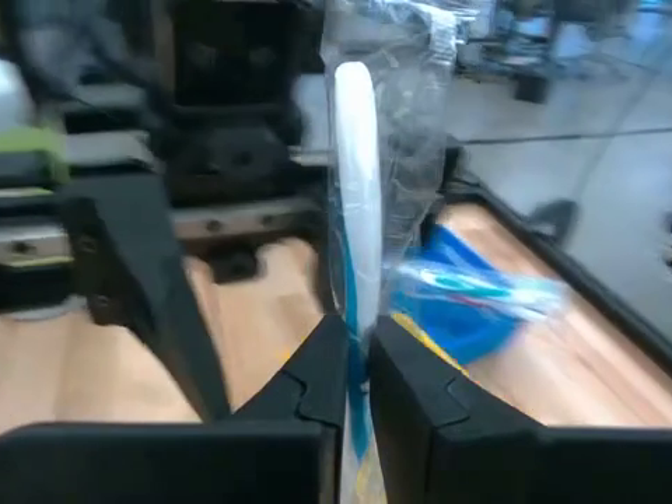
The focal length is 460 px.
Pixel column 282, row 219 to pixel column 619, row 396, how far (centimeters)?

~37.3 centimeters

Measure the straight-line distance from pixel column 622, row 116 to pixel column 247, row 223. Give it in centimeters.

~437.0 centimeters

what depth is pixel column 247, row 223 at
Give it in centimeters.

~17.3 centimeters

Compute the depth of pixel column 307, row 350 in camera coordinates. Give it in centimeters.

~8.3 centimeters

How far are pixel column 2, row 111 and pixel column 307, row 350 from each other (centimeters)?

~35.5 centimeters

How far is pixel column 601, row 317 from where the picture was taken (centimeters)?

~48.1 centimeters

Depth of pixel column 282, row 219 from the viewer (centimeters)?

~17.8 centimeters

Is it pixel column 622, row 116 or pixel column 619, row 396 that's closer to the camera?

pixel column 619, row 396

